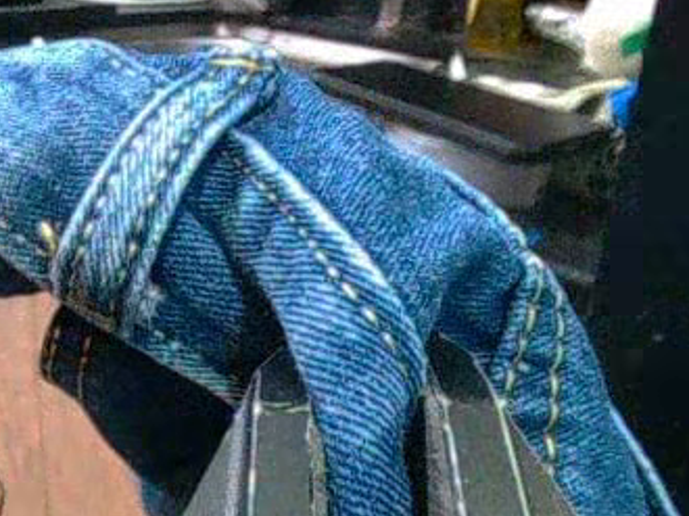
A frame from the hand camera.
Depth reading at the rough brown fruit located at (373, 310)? I can't find the rough brown fruit in this picture.
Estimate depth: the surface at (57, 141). 9.8cm from the camera.
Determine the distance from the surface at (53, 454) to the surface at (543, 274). Close to 75.1cm.
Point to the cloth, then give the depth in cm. (201, 166), 10.1cm
